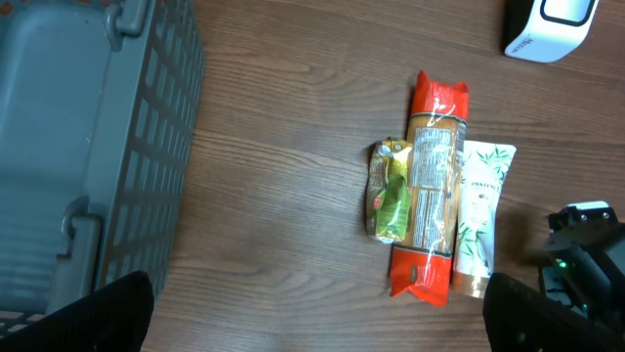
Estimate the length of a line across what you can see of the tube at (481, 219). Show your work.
True span ≈ 20.8 cm
Edge pixels: (473, 296), (490, 144)
Span in pixels = √((490 - 473)² + (296 - 144)²) = 153 px
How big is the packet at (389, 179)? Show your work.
True span ≈ 12.8 cm
Edge pixels: (389, 138), (389, 242)
Span in pixels = 242 - 138 = 104 px
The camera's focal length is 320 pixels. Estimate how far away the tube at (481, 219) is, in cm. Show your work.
Distance from the camera = focal length × true span / span in pixels = 320 × 20.8 / 153 = 43.5 cm
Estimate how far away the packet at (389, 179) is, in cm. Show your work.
Distance from the camera = focal length × true span / span in pixels = 320 × 12.8 / 104 = 39.4 cm
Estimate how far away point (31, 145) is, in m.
0.38
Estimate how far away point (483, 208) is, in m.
0.42
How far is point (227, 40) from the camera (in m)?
0.44
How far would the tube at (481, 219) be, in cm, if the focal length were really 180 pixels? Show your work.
Distance from the camera = focal length × true span / span in pixels = 180 × 20.8 / 153 = 24.5 cm
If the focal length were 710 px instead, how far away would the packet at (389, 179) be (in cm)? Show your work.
Distance from the camera = focal length × true span / span in pixels = 710 × 12.8 / 104 = 87.4 cm
